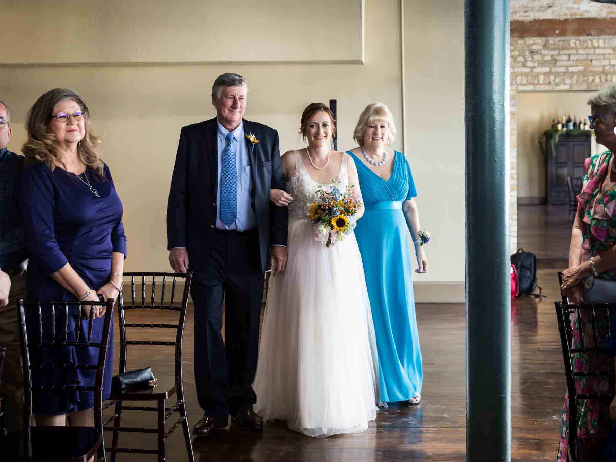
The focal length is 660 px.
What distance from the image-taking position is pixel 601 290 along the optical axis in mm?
2735

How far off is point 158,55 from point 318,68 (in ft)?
5.75

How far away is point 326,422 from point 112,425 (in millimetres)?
1350

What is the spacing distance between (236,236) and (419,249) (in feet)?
4.72

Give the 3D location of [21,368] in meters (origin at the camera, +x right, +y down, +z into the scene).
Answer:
(-1.39, 0.66, 3.21)

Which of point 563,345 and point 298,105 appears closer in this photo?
point 563,345

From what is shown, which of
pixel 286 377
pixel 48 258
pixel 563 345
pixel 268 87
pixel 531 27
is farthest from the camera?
pixel 531 27

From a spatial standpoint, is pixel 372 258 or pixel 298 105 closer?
pixel 372 258

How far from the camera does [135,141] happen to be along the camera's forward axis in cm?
759

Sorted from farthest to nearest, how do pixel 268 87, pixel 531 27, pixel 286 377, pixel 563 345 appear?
pixel 531 27
pixel 268 87
pixel 286 377
pixel 563 345

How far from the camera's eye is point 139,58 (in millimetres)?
7274

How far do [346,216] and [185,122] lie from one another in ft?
13.9

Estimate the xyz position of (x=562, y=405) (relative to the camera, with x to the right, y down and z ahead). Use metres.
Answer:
(1.60, 1.10, 4.14)

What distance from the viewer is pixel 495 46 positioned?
242 cm

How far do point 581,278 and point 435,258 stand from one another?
4.68 metres

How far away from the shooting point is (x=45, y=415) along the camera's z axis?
9.21ft

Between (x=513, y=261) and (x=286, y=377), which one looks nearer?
(x=286, y=377)

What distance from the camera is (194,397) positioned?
14.8 feet

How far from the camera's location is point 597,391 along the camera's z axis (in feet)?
8.82

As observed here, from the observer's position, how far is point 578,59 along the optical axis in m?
10.7

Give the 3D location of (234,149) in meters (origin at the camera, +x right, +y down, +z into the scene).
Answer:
(-0.42, -0.47, 3.77)

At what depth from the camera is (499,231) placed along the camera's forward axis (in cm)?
247

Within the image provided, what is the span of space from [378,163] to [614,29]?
784 centimetres
